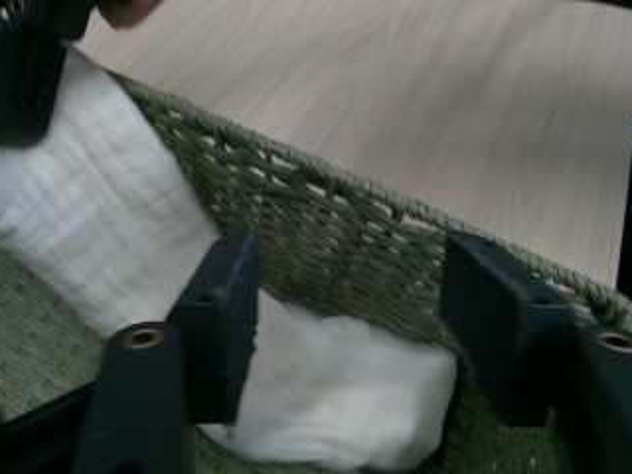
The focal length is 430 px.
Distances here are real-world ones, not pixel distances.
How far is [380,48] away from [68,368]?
13.90 inches

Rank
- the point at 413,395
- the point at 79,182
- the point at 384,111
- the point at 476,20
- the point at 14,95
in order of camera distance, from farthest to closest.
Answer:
the point at 476,20 > the point at 384,111 > the point at 413,395 > the point at 79,182 > the point at 14,95

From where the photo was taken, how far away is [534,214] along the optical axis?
31.0cm

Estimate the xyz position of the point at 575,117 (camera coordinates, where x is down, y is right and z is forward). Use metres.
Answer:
(-0.103, 0.223, 0.367)

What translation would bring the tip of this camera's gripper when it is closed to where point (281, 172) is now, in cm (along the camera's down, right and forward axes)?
(-3.2, -2.4, 6.0)

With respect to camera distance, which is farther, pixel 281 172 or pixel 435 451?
pixel 435 451

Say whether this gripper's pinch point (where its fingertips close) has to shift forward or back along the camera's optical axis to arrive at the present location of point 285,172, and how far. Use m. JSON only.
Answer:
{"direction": "forward", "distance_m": 0.059}

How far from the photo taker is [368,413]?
0.20 metres

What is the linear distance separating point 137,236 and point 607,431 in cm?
17.2

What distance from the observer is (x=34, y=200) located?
6.08 inches

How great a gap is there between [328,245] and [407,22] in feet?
1.05

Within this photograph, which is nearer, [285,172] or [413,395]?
[285,172]

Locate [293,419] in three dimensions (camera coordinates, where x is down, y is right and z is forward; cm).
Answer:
(8.6, -1.1, 20.2)

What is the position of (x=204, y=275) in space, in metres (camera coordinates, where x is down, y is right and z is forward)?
(0.007, -0.021, 0.082)

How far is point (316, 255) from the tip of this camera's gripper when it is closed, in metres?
0.10

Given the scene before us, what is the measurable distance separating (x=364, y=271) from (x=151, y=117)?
0.12 meters

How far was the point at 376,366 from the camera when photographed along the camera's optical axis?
215 mm

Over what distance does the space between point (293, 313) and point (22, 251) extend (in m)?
0.12

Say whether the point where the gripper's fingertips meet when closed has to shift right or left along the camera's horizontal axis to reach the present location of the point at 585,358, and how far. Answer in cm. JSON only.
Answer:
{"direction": "right", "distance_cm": 3.1}

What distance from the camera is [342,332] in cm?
22.2

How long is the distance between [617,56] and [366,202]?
40.7 cm

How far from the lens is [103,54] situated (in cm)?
36.2

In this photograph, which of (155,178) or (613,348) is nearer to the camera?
(613,348)

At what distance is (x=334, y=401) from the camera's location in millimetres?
206

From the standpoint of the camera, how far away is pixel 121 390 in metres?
0.06

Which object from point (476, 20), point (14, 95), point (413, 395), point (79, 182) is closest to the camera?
point (14, 95)

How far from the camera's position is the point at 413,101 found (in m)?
0.36
